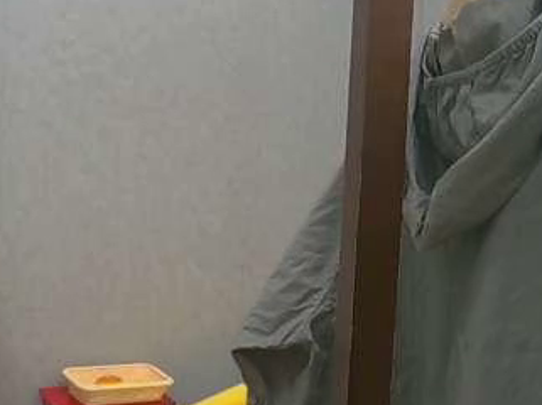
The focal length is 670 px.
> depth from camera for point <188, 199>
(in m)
Roughly 2.091 meters from the viewpoint.
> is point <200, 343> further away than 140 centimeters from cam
Yes
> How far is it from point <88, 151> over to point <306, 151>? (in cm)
Roughly 76.7 centimeters.
